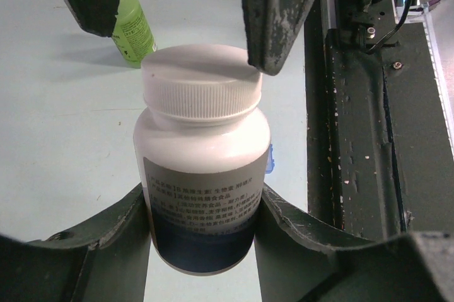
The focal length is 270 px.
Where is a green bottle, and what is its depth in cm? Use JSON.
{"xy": [133, 38], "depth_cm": 33.1}
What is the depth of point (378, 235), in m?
0.277
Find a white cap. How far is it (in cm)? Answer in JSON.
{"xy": [202, 82], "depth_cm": 7.4}
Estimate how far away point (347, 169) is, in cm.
30.4
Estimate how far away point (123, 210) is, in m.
0.098
